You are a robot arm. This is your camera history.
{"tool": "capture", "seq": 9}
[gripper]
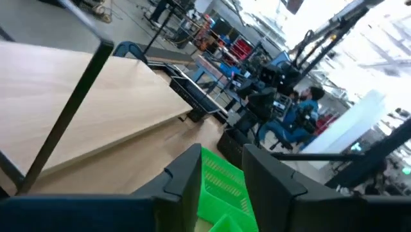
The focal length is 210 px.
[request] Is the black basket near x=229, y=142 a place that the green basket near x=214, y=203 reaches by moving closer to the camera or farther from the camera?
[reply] Farther.
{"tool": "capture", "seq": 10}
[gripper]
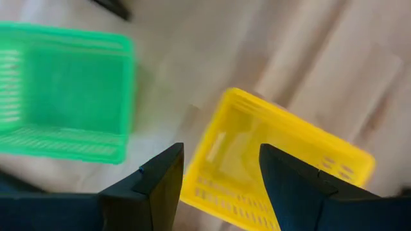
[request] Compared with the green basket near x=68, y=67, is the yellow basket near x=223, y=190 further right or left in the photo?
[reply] Right.
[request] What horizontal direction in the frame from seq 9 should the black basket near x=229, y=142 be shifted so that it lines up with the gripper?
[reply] Left.
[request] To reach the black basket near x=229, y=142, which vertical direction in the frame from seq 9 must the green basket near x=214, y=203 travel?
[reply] Up.
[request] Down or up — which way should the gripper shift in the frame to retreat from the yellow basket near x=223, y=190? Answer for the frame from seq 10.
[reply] Up.
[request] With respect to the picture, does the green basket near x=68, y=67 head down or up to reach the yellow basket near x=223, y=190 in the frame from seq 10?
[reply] Down.
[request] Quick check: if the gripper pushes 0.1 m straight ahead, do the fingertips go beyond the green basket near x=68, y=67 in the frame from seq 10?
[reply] No.
